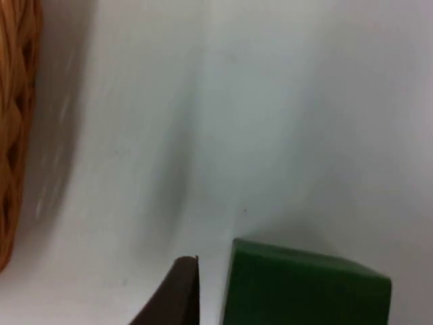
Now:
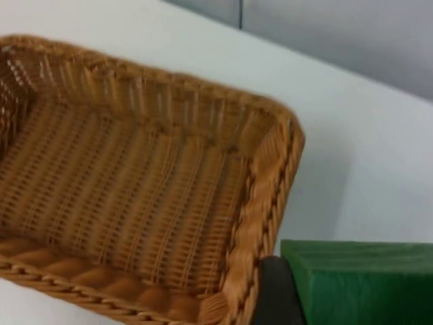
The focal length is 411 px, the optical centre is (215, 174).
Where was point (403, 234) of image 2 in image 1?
[320, 69]
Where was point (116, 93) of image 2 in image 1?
out of view
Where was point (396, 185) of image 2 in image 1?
out of view
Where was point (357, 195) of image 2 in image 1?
[228, 11]
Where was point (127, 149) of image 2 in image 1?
out of view
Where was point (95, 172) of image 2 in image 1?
out of view
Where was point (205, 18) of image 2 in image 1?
out of view
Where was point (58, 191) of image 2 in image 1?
out of view
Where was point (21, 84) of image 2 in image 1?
out of view
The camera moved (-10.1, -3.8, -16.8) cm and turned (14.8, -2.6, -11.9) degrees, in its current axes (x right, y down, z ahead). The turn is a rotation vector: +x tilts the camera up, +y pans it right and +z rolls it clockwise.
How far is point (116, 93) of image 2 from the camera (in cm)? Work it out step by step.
In image 1: out of view, so can't triangulate
Estimated depth ~ 37.3 cm
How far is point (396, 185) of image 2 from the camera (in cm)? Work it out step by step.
In image 1: out of view, so can't triangulate
Estimated depth ~ 36.9 cm
